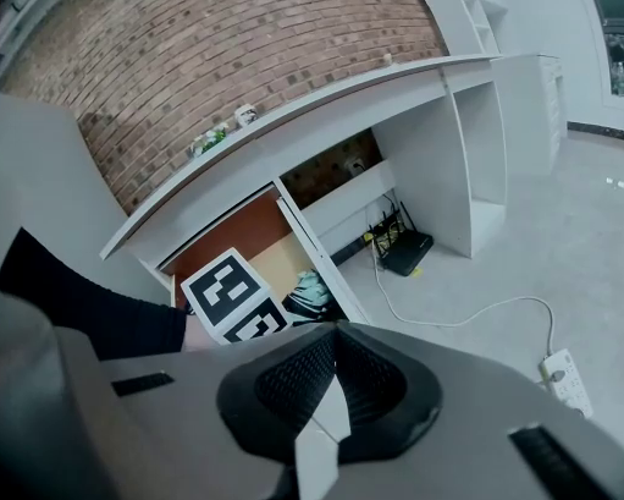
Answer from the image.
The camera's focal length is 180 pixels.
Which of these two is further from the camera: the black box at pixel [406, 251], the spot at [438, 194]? The black box at pixel [406, 251] is the more distant one.
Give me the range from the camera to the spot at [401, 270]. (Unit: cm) It's roughly 72.7 centimeters from the lens.
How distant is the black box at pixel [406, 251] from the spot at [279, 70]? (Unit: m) 1.000 meters or so.
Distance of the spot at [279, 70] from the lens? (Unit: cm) The depth is 58.6 centimeters.
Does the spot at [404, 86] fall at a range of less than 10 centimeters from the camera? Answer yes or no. no
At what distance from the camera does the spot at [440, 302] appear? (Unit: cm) Close to 58.0 centimeters.
